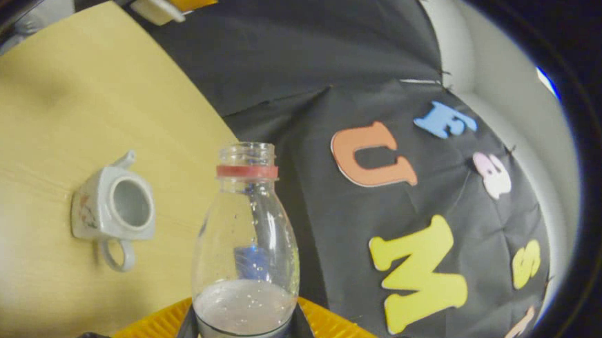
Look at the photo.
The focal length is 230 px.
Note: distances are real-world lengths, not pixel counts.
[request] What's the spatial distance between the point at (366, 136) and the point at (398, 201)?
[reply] 14 inches
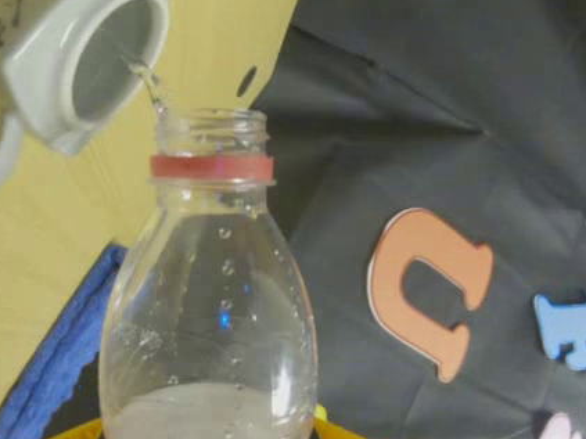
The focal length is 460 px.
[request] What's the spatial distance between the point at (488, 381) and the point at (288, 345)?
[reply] 36 inches
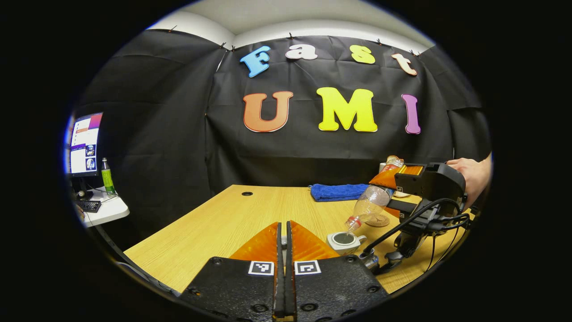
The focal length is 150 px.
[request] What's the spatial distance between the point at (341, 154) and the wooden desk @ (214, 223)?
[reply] 27 inches
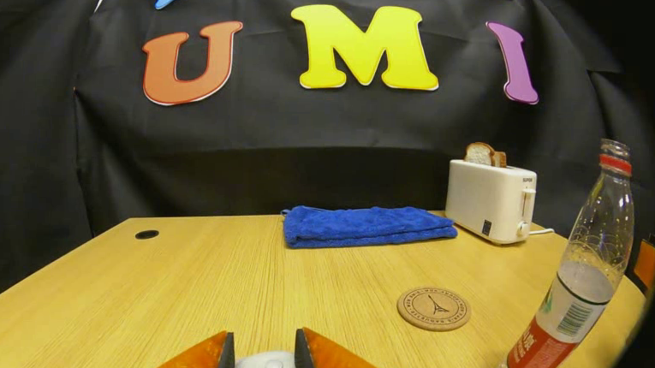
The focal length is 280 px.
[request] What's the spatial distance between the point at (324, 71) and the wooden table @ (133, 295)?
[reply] 26 inches
